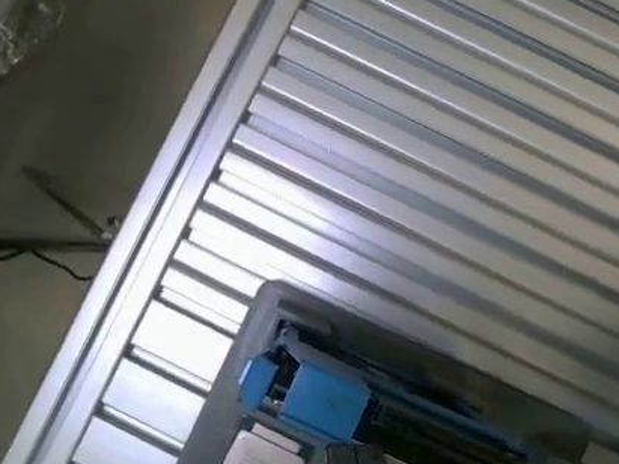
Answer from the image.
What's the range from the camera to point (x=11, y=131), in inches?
48.4
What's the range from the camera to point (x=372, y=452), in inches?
5.4
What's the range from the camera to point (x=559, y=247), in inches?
14.1
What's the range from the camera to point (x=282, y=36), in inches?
14.5
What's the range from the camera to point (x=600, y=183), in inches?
14.2
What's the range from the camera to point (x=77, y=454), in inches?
13.9
